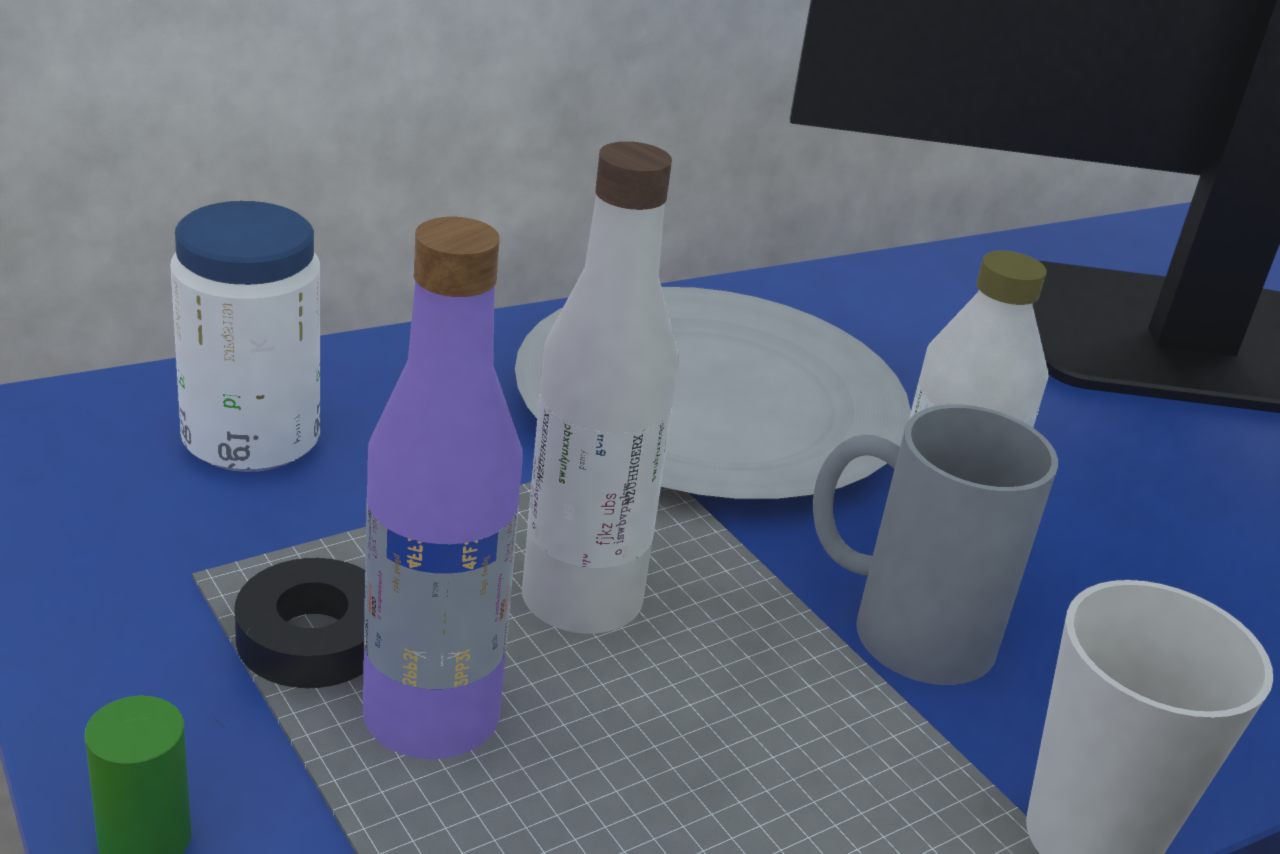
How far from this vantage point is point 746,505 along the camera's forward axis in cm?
82.4

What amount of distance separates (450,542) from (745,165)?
776 mm

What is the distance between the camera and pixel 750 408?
89.6cm

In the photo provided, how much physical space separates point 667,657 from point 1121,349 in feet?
1.505

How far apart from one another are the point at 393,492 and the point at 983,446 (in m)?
0.300

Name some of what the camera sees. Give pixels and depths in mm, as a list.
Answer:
- jar (247, 334): 745 mm
- bottle (442, 511): 567 mm

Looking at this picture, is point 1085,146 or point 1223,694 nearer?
point 1223,694

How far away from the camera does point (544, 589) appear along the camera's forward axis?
71.0 cm

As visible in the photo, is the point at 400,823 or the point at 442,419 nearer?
the point at 442,419

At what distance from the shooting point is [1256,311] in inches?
42.52

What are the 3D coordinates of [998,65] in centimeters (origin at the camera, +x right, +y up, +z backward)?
(22.5, 22.7, -94.4)

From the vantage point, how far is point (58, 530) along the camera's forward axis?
73.9 centimetres

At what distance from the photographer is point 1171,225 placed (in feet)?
4.003

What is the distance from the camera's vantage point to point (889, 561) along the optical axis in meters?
0.704

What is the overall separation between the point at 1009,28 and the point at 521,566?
0.463 metres

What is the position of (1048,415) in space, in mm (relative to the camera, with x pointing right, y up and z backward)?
(256, 7, -943)

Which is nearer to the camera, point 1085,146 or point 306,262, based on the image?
point 306,262

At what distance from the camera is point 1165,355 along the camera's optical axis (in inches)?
39.64
